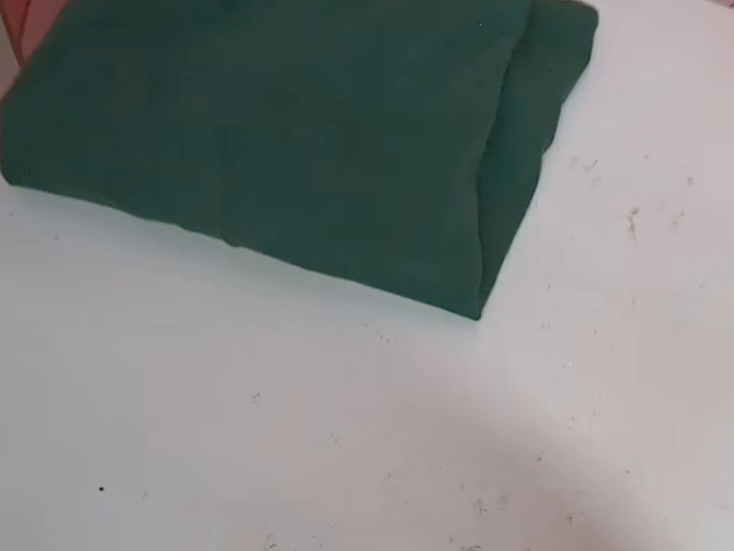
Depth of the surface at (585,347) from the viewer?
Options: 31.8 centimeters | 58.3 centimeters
31.8 centimeters
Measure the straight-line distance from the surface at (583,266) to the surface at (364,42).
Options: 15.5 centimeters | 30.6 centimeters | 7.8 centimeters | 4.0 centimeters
15.5 centimeters
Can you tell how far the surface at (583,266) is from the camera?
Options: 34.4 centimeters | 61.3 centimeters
34.4 centimeters
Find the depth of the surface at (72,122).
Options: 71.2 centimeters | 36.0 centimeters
36.0 centimeters
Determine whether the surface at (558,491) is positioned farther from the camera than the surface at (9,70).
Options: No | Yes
No
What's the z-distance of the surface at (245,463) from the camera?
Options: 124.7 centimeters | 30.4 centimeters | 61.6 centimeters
30.4 centimeters
